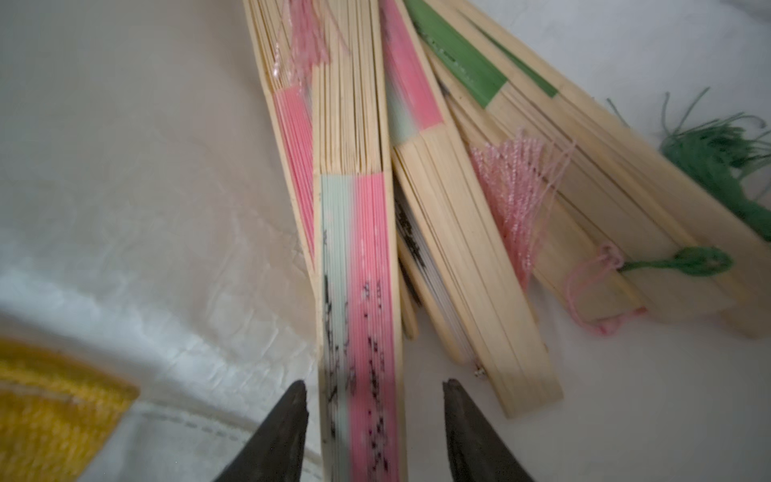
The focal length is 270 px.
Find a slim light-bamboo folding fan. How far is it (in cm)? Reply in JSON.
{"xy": [432, 166], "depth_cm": 10.5}
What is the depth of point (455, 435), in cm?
8.2
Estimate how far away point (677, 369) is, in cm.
12.9
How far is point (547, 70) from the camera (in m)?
0.107
